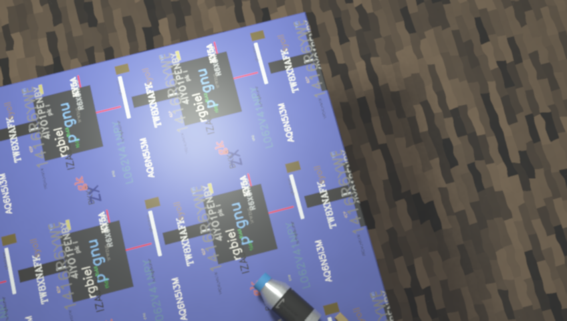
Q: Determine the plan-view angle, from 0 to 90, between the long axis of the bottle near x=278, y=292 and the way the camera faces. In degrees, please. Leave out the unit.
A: 49
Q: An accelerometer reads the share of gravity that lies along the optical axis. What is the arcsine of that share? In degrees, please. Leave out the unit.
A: 78
